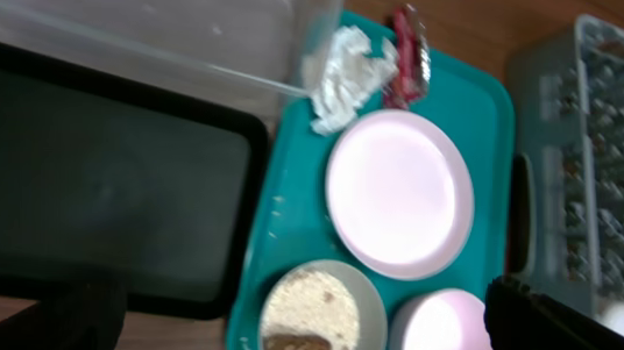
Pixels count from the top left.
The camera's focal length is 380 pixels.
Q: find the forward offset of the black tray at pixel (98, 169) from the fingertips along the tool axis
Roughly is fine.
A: 23 centimetres.
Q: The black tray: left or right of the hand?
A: Left.
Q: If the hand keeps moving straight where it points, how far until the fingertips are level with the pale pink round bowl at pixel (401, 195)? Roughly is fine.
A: 30 centimetres.
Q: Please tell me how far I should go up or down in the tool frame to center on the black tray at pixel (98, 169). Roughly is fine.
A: 9 centimetres down.
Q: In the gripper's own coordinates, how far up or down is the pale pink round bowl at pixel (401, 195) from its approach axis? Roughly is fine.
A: 16 centimetres down.
